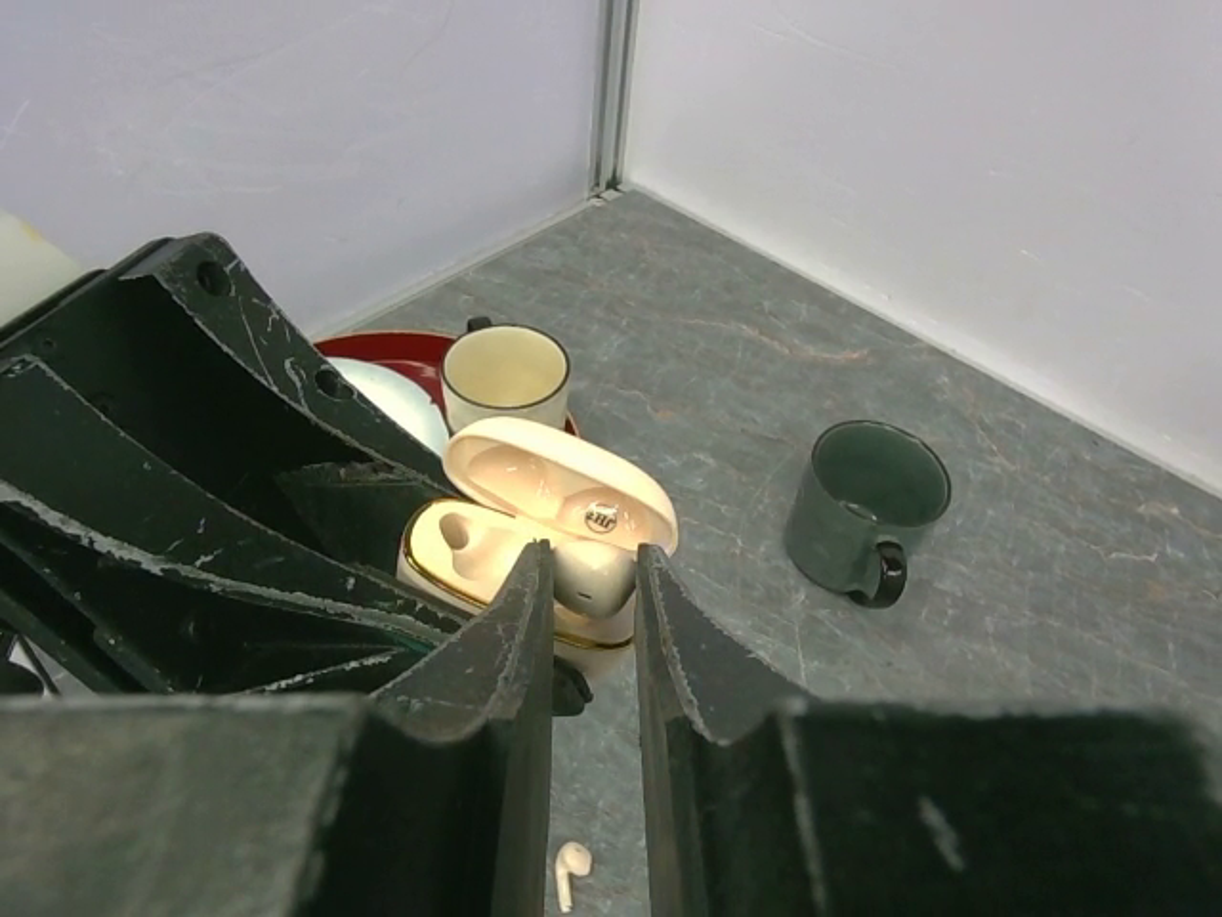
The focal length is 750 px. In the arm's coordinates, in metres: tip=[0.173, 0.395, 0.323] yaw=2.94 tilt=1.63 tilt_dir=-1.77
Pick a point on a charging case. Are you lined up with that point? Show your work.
Charging case: at (478, 554)
Where the gripper would land if it went straight down: (597, 566)
Error right in the image: about -0.025 m
Error up in the image: about 0.005 m
Image right, in the arm's axes = (cos(yaw), sin(yaw)) = (cos(2.94), sin(2.94)) = (-0.980, 0.200)
Image up, in the arm's axes = (-sin(yaw), cos(yaw)) = (-0.200, -0.980)
Move = error right * image right + error up * image up = -0.025 * (-0.980, 0.200) + 0.005 * (-0.200, -0.980) = (0.024, -0.010) m
New position = tip + move = (0.173, 0.395) + (0.024, -0.010) = (0.197, 0.385) m
Distance to move = sqrt(0.024^2 + (-0.010)^2) = 0.026 m
Lined up (within 0.02 m)? 0.026 >= 0.02, so no
